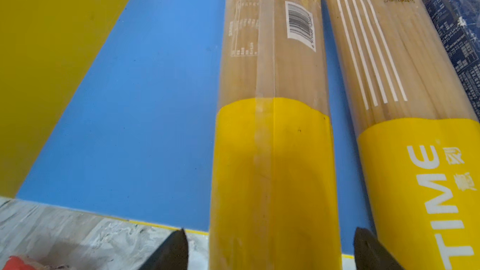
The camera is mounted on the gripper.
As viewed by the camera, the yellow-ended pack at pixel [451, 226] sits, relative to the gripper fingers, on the right.
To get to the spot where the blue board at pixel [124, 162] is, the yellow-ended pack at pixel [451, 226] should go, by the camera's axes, 178 millimeters left, 18 millimeters up and 46 millimeters forward.
